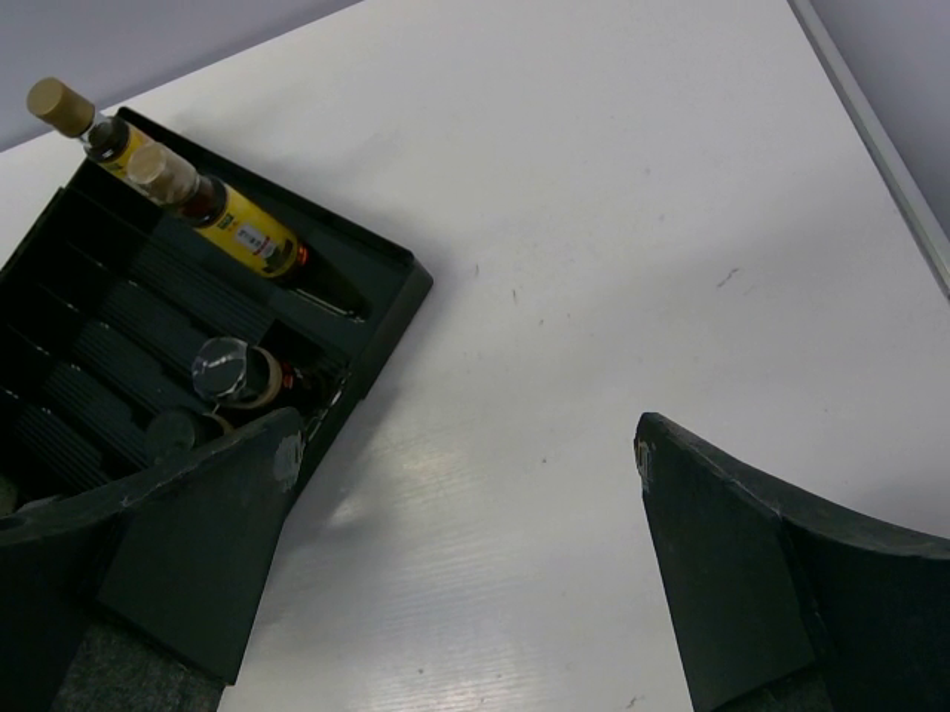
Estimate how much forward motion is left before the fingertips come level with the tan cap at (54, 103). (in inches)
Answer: 10.8 inches.
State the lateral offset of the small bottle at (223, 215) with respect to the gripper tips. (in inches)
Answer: 6.8 inches to the left.
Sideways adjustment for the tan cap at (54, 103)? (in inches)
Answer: 10.8 inches to the left.
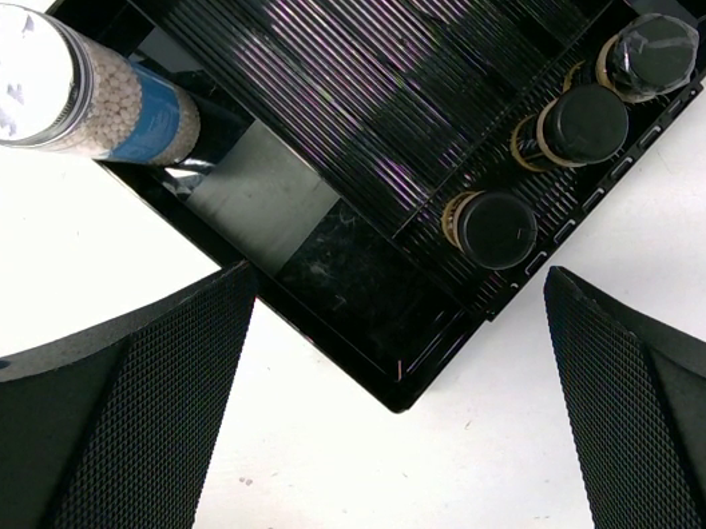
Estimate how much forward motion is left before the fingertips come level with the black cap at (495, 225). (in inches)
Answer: 3.5 inches.
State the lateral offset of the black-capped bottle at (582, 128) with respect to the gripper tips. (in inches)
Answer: 3.4 inches to the right.
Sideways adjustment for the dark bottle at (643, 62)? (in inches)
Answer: 4.7 inches to the right.
